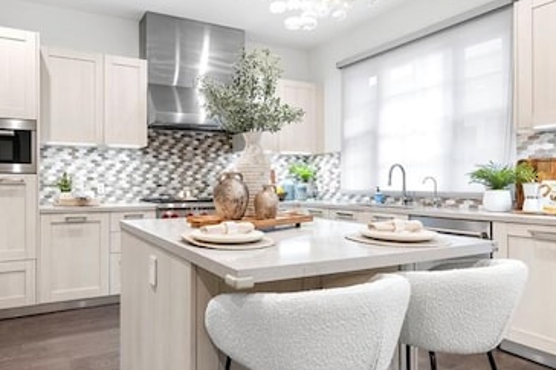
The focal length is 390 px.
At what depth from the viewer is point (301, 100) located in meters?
5.19

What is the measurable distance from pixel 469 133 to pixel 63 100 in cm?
364

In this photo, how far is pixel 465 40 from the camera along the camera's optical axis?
381cm

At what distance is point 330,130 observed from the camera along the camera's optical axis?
519cm

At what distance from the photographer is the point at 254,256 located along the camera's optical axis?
119 cm

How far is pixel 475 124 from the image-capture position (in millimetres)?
3760

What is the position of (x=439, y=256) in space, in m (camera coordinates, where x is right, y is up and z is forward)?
(0.52, -0.24, 1.47)

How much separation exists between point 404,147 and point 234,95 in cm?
299

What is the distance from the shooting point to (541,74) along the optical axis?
3.05m

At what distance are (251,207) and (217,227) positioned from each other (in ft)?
1.81

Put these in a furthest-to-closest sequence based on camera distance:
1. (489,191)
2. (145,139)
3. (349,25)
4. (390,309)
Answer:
1. (349,25)
2. (145,139)
3. (489,191)
4. (390,309)

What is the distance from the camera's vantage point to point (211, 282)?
1320 mm

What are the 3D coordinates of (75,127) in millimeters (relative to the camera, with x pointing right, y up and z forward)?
(-1925, 548, 3398)

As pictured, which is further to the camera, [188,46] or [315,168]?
[315,168]

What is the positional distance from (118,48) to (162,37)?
1.73ft

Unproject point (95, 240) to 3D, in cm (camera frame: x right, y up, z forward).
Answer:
(-166, -51, 328)

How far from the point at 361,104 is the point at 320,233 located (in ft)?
10.7

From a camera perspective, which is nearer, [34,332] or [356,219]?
[34,332]

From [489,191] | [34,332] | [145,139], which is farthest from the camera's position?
[145,139]

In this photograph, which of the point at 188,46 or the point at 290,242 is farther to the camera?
the point at 188,46

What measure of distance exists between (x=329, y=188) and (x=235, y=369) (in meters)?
4.05

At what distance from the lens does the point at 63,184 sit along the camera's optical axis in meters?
3.37

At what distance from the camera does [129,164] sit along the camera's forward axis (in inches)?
158
